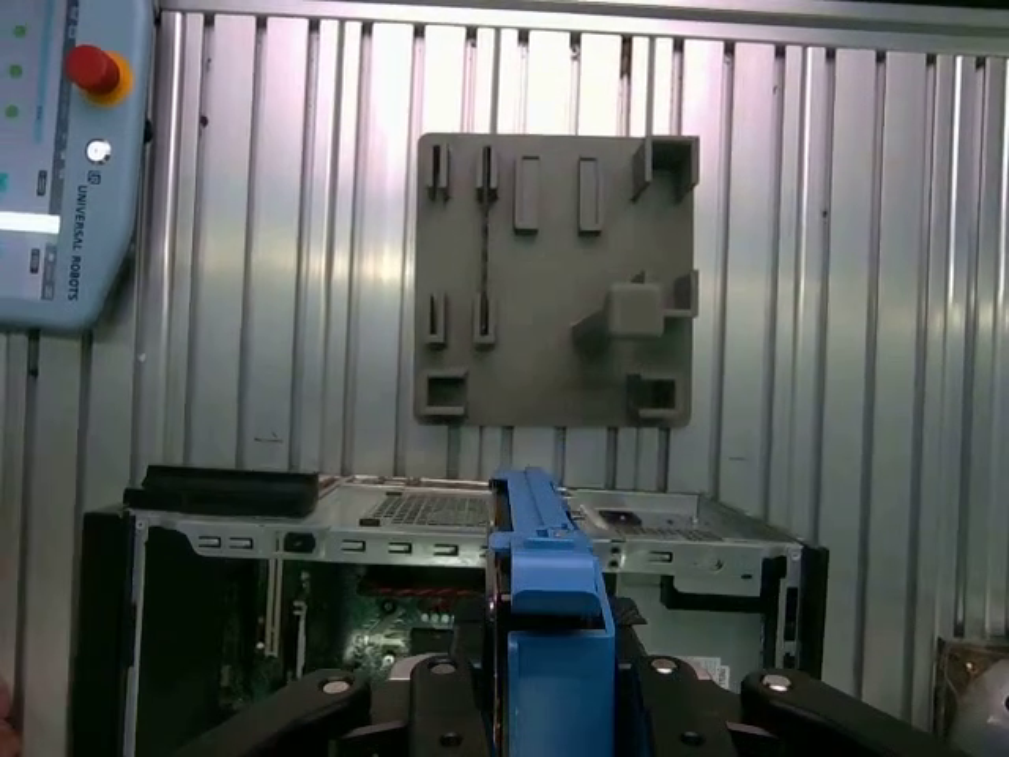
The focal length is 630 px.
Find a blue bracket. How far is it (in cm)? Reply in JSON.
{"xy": [562, 661], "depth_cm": 12.3}
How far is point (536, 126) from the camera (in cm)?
47.8
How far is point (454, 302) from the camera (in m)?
0.466
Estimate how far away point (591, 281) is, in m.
0.468
